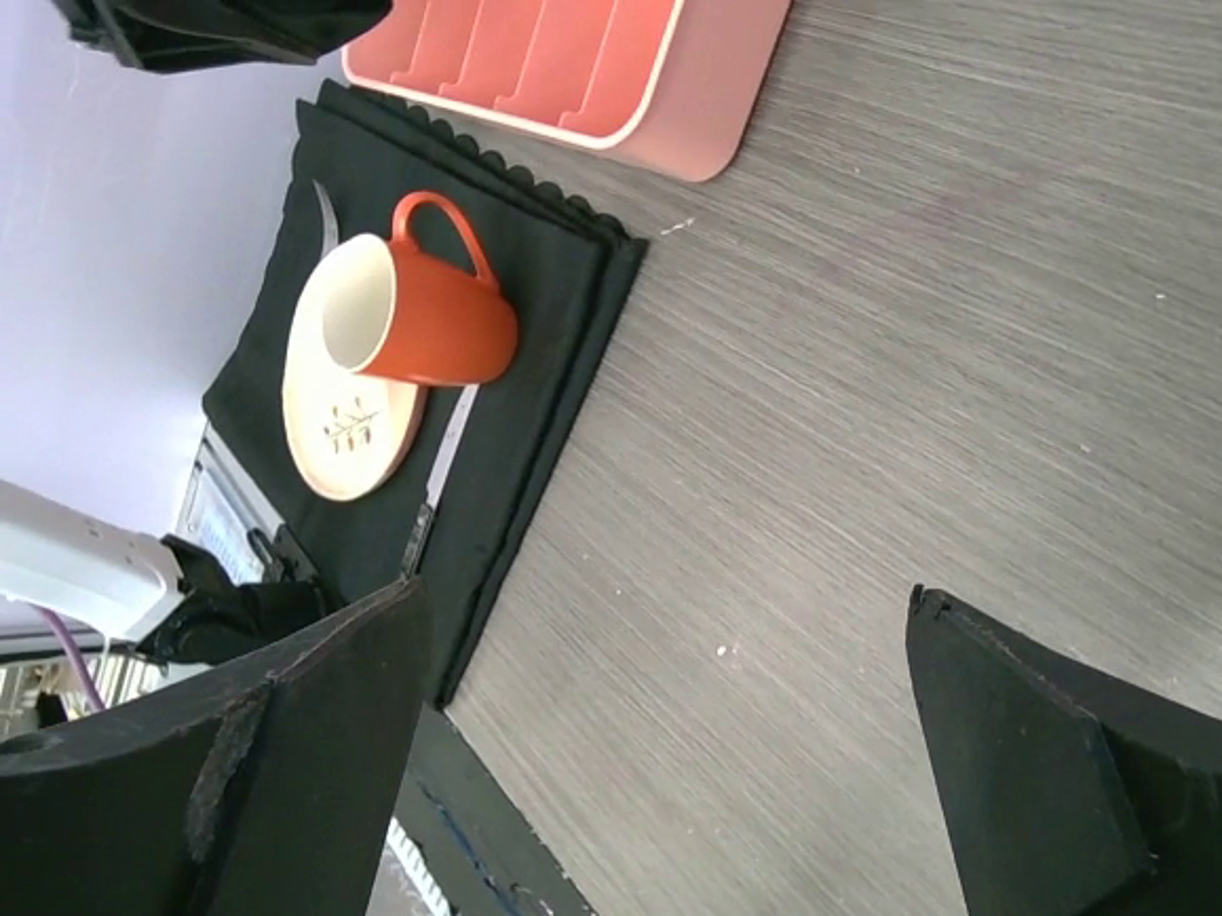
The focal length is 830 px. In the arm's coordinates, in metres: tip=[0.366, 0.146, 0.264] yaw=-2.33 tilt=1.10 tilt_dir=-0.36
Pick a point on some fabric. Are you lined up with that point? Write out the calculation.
Fabric: pixel (564, 262)
Going straight down, the gripper lands at: (1034, 593)
Gap right in the picture ≈ -0.260 m
Gap up in the picture ≈ 0.197 m
Picture right, in the arm's axes = (cos(yaw), sin(yaw)) = (cos(-2.33), sin(-2.33)) = (-0.688, -0.725)
Picture up, in the arm's axes = (-sin(yaw), cos(yaw)) = (0.725, -0.688)
Move = gap right × picture right + gap up × picture up = -0.260 × (-0.688, -0.725) + 0.197 × (0.725, -0.688) = (0.322, 0.053) m
Goal = tip + move = (0.366, 0.146) + (0.322, 0.053) = (0.688, 0.199) m
Length of the move = √(0.322² + 0.053²) = 0.326 m
Lined up (within 0.02 m)? 0.326 ≥ 0.02, so no
